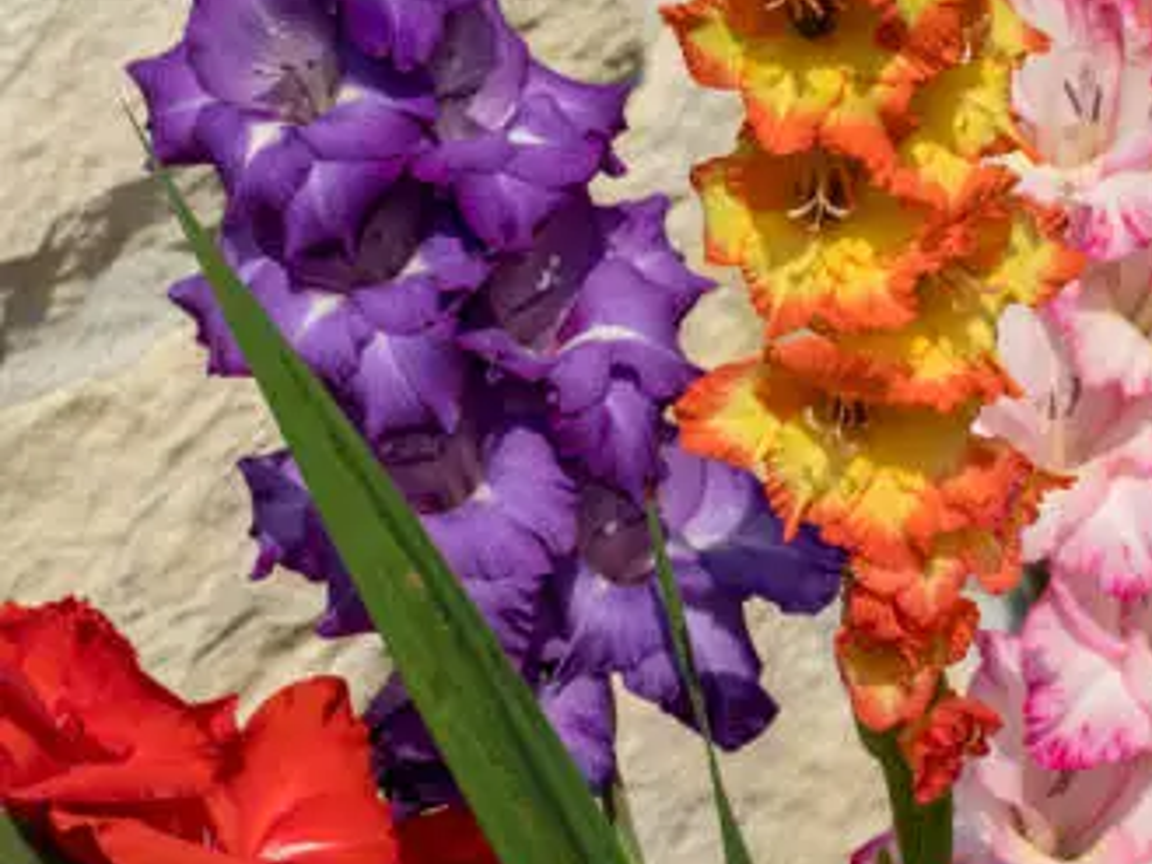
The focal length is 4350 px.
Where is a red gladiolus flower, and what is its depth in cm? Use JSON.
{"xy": [271, 841], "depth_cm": 127.1}
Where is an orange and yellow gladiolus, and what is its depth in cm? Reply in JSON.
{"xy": [877, 229], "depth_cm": 119.4}
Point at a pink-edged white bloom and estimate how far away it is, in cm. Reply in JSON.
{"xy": [1094, 834], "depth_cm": 145.2}
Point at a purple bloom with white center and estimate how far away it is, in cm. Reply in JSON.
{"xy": [460, 292], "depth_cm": 124.9}
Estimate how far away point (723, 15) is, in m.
1.185
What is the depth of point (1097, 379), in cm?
136.4
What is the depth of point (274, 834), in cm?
127.4
